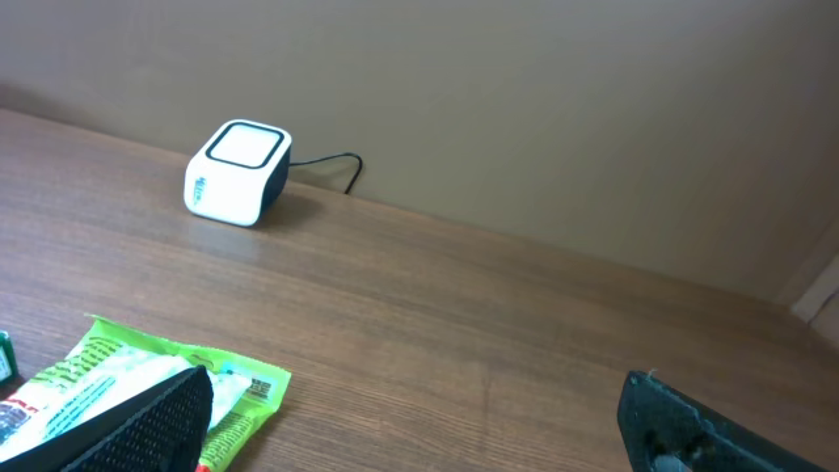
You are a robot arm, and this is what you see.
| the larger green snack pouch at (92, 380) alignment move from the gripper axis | Left by 18.1 centimetres and down by 10.1 centimetres. |
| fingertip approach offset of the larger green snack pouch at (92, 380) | 10.6 centimetres. |
